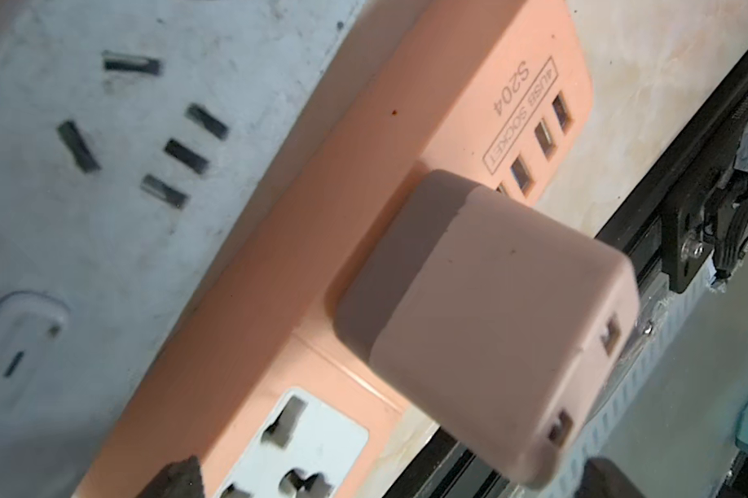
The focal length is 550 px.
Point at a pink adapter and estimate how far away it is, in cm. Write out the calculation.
Location: (491, 326)
Edges: (430, 416), (541, 213)
Size in pixels = sqrt((541 - 430)^2 + (416 - 213)^2) = 231 px
Real size: about 4.0 cm
Distance from the camera = focal length * real size / size in pixels = 550 * 4.0 / 231 = 9.5 cm
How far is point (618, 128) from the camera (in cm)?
24.6
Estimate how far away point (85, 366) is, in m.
0.087
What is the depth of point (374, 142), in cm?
13.1
